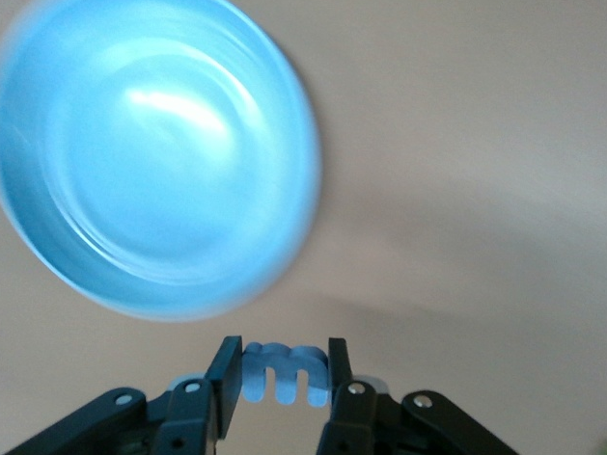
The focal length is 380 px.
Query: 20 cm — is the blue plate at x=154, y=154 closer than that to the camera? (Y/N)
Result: N
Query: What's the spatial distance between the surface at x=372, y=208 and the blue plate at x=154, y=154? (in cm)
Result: 14.4 cm
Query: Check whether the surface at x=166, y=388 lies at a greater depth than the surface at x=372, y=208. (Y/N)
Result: Y
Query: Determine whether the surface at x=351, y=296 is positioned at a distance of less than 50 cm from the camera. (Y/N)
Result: Y
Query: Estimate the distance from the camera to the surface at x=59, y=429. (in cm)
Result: 9.6 cm
